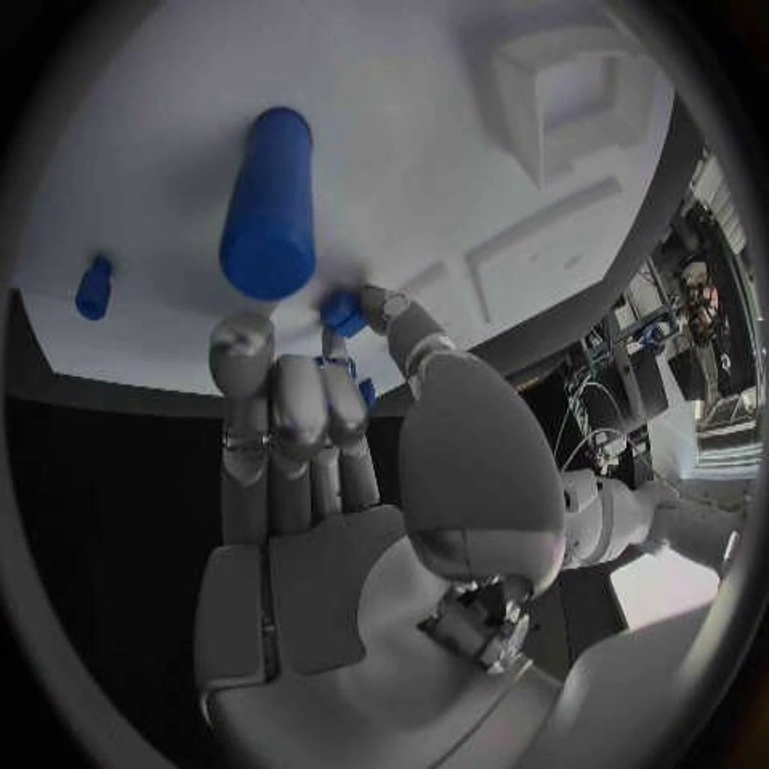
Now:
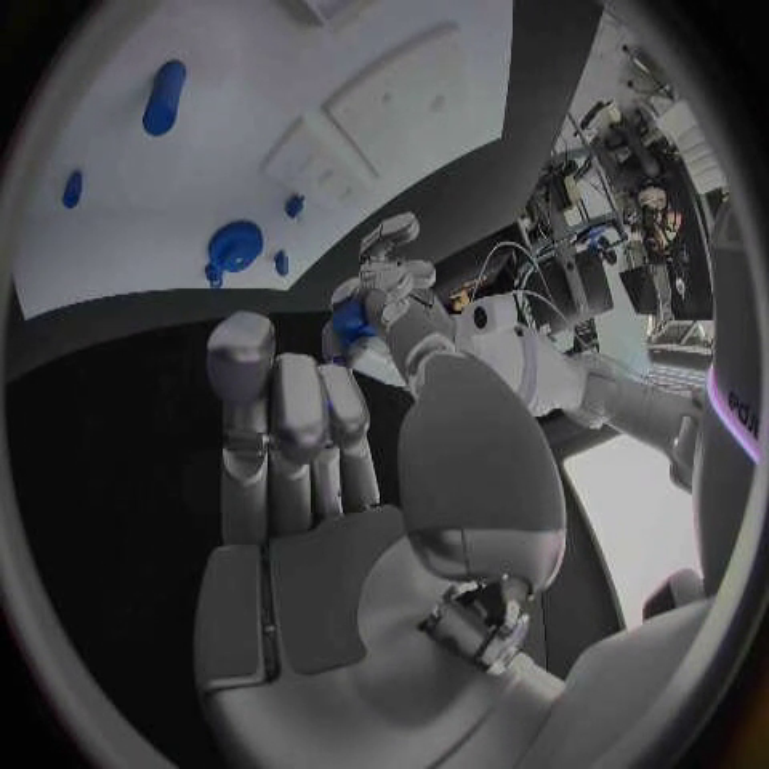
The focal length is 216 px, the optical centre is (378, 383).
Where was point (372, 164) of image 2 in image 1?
[489, 312]
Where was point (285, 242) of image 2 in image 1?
[375, 373]
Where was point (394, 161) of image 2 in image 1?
[510, 309]
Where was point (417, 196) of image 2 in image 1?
[512, 333]
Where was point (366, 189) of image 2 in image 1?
[472, 333]
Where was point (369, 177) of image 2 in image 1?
[481, 323]
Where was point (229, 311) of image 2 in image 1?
hidden
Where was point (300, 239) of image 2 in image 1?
[391, 370]
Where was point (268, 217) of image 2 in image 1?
[367, 352]
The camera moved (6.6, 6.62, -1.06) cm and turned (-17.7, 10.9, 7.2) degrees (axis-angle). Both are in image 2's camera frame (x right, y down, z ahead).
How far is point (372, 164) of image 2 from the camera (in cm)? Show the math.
Match in image 1: (489, 312)
Lens distortion: too large to triangulate
Estimated depth: about 18.4 cm
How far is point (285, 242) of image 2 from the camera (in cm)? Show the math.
Match in image 1: (375, 373)
Lens distortion: too large to triangulate
Estimated depth: about 24.9 cm
